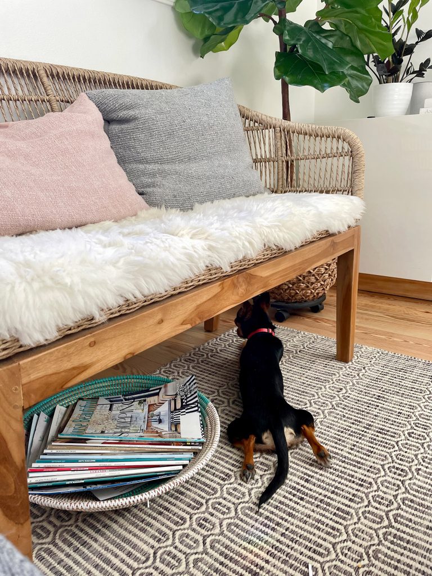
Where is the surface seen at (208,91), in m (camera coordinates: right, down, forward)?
(-0.02, -0.60, 1.39)

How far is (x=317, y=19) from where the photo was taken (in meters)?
1.71

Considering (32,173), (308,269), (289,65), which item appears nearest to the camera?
(32,173)

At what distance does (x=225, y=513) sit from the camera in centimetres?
79

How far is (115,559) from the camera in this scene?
71 cm

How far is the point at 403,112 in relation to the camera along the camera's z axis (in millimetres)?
1876

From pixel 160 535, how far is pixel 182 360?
0.71 m

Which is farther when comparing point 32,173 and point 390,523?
point 32,173

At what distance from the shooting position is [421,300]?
1929 millimetres

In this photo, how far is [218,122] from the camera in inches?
53.0

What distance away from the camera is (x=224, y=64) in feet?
6.22

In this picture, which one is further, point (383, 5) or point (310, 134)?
point (383, 5)

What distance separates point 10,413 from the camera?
0.51 metres

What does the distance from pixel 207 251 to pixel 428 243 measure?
137 centimetres

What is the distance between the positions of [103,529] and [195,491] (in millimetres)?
176

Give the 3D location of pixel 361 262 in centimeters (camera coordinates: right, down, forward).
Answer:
(65, -11, 201)

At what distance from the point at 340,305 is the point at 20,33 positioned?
3.94 ft

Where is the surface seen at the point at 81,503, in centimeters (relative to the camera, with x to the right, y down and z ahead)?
(-21, 33, 70)

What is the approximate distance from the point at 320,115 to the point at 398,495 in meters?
2.00

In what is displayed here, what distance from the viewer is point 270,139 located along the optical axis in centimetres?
164

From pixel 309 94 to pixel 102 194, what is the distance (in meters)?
1.69

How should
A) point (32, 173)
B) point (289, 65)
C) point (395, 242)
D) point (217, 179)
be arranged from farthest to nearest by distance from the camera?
point (395, 242) > point (289, 65) > point (217, 179) > point (32, 173)
